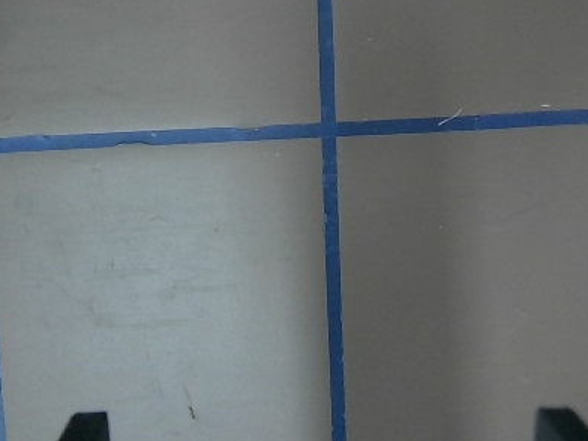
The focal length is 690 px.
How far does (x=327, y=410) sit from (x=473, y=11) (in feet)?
0.951

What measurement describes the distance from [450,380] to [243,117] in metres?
0.232

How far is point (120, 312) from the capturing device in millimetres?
482

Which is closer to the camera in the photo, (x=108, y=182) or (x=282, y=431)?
(x=108, y=182)

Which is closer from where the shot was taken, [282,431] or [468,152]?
[468,152]

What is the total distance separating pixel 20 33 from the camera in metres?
0.446

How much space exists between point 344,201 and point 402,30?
4.72 inches

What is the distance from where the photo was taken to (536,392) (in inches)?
19.72

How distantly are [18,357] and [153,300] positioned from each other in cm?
10.4

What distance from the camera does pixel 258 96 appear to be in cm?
45.8

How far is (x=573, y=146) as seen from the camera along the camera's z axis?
47.0 centimetres

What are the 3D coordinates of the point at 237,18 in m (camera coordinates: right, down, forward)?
(-0.037, -0.133, 0.449)

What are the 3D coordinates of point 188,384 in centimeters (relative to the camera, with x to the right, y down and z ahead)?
(-7.4, 11.5, 49.2)

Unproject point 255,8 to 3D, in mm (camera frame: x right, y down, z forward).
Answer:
(-25, -140, 448)

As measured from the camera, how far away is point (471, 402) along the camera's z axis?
0.501 meters

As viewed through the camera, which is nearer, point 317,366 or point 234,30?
point 234,30

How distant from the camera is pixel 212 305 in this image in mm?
483

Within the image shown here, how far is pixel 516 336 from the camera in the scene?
49.3cm

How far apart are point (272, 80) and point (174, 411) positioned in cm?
24.1

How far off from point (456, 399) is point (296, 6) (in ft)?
0.960

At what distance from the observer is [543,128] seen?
1.535 feet
